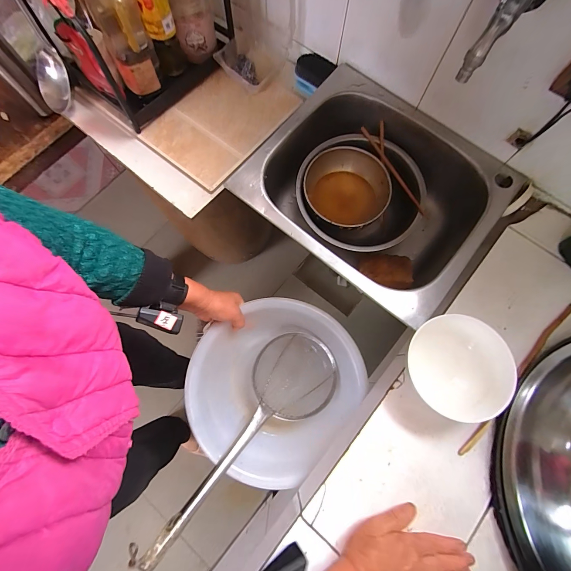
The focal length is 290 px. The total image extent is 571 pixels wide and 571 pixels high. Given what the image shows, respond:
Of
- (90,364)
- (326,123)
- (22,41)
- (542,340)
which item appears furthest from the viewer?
(22,41)

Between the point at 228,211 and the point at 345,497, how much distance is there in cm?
61.2

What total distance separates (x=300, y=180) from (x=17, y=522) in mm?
587

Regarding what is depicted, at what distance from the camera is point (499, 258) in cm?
53.5

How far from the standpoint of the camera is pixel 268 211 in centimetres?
52.4

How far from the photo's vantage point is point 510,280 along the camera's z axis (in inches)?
20.65

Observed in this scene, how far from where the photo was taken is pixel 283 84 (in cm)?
65.3

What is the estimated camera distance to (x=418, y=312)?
1.591 feet

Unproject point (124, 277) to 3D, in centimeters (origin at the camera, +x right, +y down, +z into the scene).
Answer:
(-22.8, -1.2, 40.7)

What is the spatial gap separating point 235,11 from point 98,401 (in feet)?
2.848

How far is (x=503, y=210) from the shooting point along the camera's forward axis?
545 mm

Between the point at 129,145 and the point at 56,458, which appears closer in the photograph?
the point at 56,458

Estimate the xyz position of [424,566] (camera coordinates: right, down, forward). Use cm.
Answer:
(17.6, 35.7, 37.2)

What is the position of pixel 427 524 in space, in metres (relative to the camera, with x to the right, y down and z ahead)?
(0.196, 0.331, 0.406)

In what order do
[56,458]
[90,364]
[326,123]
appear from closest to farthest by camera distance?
[56,458] → [90,364] → [326,123]

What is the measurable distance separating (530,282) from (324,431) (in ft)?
1.516

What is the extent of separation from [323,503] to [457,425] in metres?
0.229

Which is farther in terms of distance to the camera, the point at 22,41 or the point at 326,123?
the point at 22,41

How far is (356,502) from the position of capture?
41.5cm

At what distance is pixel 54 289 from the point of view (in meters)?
0.196

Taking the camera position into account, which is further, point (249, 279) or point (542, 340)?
point (249, 279)

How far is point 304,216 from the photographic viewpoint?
0.594 meters

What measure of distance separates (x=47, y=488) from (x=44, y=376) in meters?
0.064
